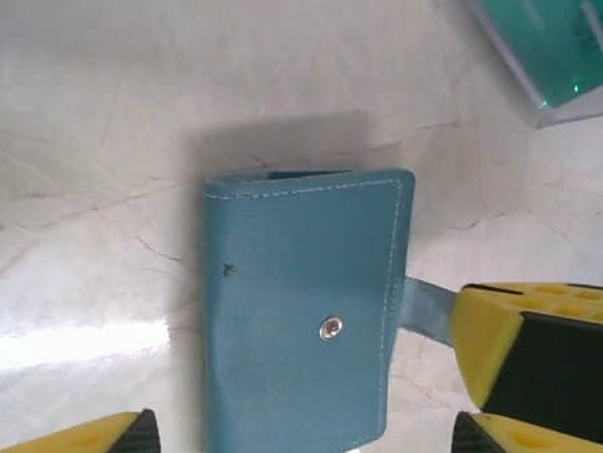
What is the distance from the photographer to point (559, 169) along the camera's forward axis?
0.942 feet

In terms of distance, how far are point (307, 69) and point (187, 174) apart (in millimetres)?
51

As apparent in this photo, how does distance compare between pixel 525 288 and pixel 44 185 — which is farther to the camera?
pixel 525 288

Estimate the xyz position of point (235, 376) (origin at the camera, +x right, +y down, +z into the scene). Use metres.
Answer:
(-0.020, 0.046, 0.158)

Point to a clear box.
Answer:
(549, 106)

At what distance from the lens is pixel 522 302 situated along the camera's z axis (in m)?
0.17

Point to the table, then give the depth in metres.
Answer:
(45, 122), 0.124 metres

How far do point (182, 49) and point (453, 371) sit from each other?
0.22 metres

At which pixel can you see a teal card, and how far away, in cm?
[602, 3], 19.5 cm

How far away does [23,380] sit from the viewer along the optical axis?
136mm

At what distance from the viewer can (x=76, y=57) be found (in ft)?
0.41

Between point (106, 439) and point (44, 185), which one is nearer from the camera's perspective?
point (106, 439)

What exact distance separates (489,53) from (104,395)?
0.20 metres

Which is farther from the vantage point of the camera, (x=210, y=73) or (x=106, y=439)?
(x=210, y=73)

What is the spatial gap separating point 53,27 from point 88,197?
41 mm

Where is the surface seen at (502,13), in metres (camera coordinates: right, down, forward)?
(0.076, -0.081, 0.199)

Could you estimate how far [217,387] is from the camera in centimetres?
15.7

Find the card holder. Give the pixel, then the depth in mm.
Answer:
(299, 323), 163 mm

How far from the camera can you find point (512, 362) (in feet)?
0.50

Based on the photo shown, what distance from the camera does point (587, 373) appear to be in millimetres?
139

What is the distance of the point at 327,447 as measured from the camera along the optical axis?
187 millimetres
